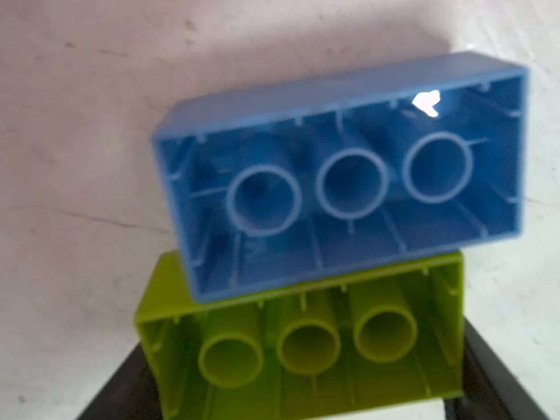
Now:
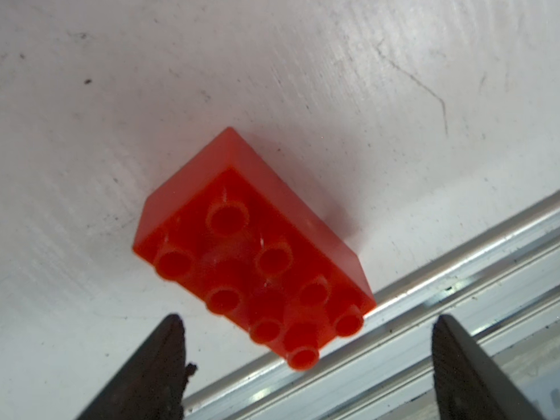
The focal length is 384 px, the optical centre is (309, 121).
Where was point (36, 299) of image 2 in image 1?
out of view
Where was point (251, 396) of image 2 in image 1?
out of view
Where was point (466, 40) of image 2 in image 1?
[545, 360]
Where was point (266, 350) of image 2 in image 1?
out of view
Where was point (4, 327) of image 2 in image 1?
out of view
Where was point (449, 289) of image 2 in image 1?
out of view
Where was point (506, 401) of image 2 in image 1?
on the gripper
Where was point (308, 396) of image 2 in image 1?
out of view
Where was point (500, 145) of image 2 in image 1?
out of view
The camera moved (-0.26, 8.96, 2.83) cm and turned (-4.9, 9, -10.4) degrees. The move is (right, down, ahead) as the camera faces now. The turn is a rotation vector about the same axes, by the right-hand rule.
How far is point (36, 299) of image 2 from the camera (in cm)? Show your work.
In image 1: out of view, so can't triangulate
Depth ~ 11.2 cm
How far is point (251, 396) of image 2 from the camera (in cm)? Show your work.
In image 1: out of view, so can't triangulate
Depth ~ 14.6 cm
